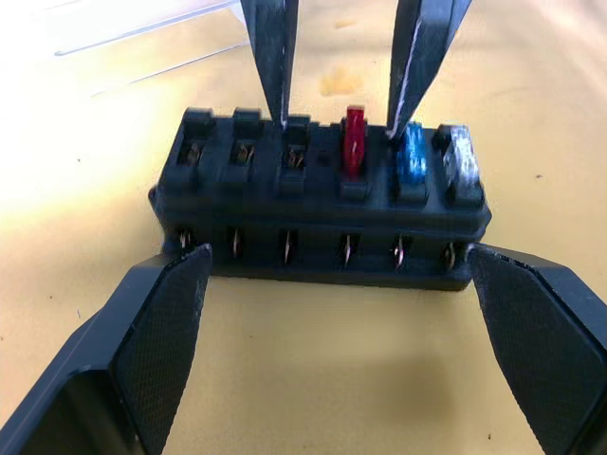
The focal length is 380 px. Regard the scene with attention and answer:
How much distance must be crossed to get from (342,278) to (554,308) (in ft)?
0.193

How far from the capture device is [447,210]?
10.4 cm

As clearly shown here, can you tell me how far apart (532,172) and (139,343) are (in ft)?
0.492

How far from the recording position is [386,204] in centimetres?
10.4

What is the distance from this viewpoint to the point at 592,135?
15.9 cm

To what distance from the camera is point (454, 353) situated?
0.356 feet

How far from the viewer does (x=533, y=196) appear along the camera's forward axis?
0.457 ft

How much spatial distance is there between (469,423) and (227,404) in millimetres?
64

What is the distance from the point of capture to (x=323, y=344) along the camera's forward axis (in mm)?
110

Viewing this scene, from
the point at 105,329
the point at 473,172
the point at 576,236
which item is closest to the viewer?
the point at 105,329

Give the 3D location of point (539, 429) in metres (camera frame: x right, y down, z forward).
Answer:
(0.045, 0.039, 0.070)

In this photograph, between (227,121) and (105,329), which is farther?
(227,121)

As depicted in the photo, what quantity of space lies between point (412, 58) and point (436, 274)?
0.201 ft

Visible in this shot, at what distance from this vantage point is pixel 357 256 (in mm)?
115

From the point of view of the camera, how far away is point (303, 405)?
0.100 meters

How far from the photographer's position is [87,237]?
0.128m

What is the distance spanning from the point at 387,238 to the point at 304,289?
0.104ft

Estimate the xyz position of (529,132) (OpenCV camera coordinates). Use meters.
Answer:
(0.097, -0.039, 0.159)

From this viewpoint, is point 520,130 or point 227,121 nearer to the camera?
point 227,121

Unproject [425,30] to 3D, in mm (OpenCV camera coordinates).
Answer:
(30, -48, 92)

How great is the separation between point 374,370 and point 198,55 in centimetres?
16.4

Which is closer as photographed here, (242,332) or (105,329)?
(105,329)

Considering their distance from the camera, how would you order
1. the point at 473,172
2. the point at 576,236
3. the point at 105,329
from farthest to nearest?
the point at 576,236, the point at 473,172, the point at 105,329
